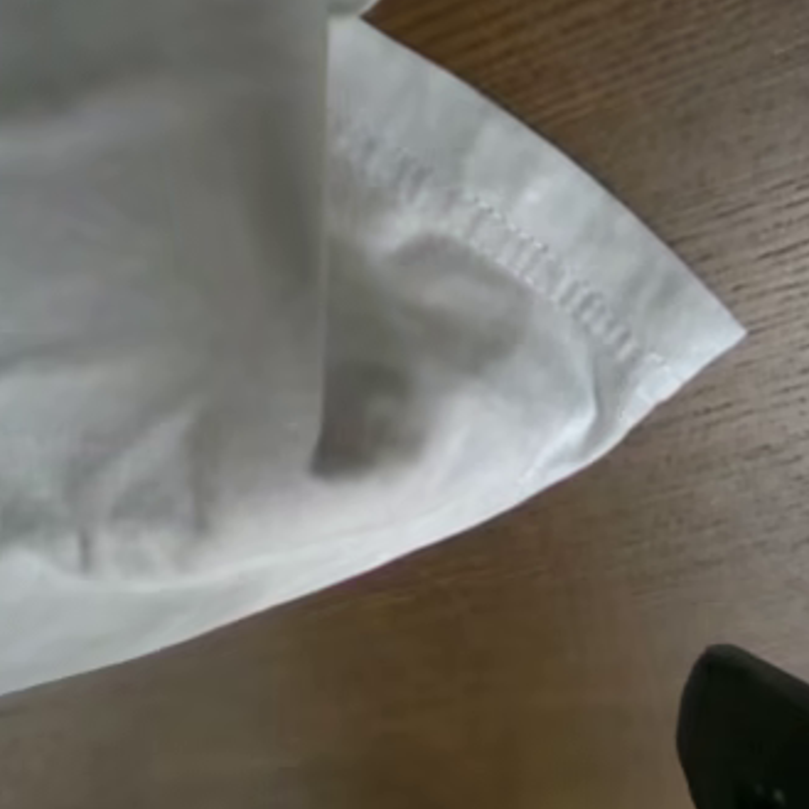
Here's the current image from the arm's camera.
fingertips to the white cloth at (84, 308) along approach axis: 0.07 m
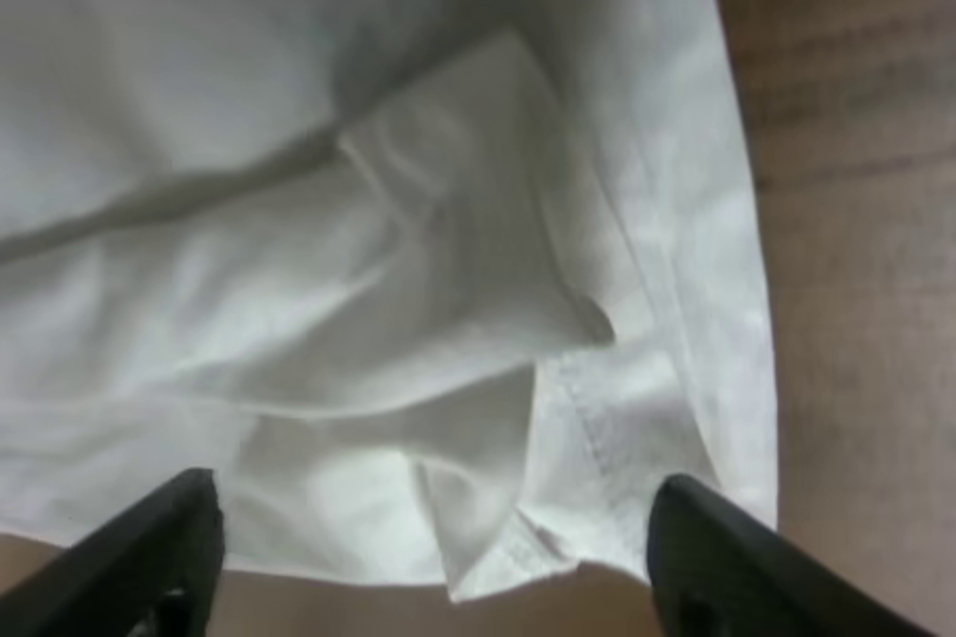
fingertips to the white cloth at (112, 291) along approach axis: 0.04 m
